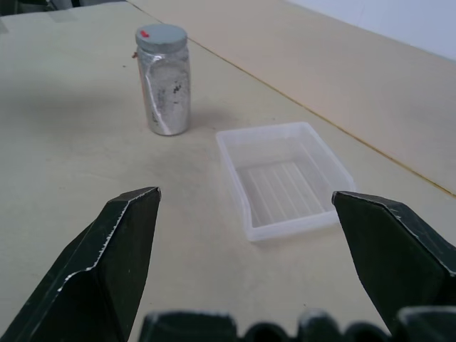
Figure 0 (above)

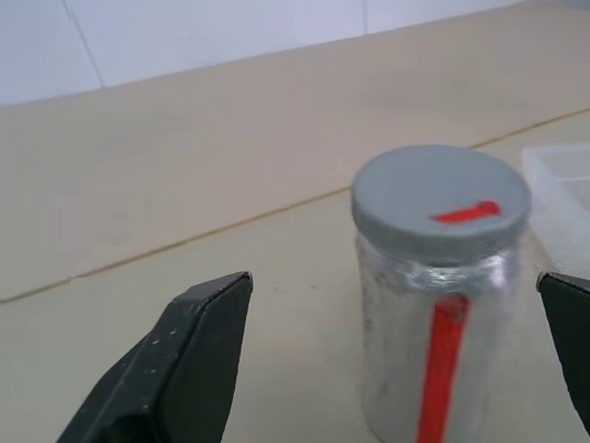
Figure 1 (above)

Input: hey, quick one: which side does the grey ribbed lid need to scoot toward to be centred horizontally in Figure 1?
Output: Left.
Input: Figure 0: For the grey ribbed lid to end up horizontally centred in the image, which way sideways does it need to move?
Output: Right.
